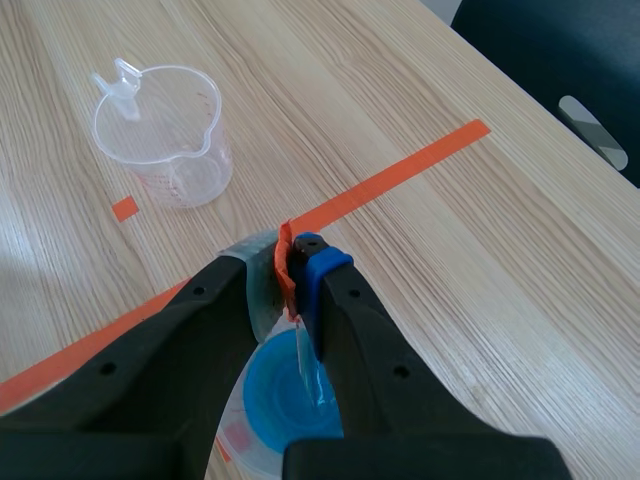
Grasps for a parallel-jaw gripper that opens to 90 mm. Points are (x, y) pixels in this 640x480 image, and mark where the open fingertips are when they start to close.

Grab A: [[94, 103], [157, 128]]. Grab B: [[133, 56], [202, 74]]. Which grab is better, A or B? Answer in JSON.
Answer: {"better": "A", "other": "misses"}

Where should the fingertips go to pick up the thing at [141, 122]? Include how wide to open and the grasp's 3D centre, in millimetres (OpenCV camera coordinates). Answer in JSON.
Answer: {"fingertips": [[196, 146], [247, 160]], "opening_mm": 43, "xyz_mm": [-80, -65, 298]}

